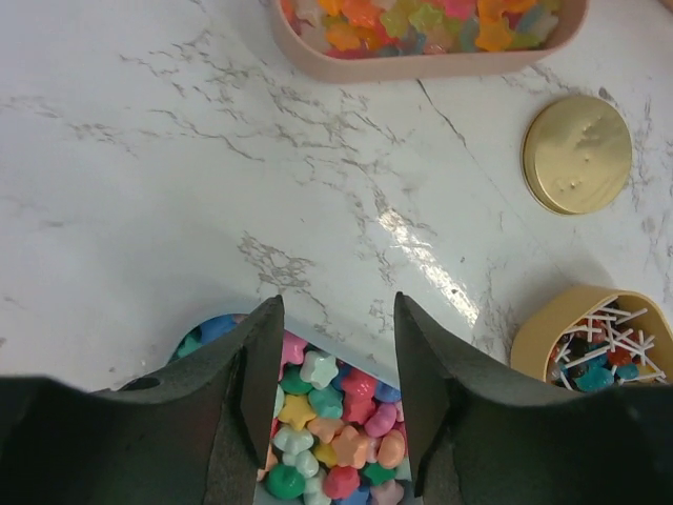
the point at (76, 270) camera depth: 238 mm
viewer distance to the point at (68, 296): 238 mm
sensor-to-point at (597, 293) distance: 277 mm
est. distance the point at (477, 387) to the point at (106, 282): 236 mm
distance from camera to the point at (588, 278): 312 mm
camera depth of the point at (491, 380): 76 mm
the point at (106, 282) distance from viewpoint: 242 mm
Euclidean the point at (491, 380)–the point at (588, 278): 285 mm
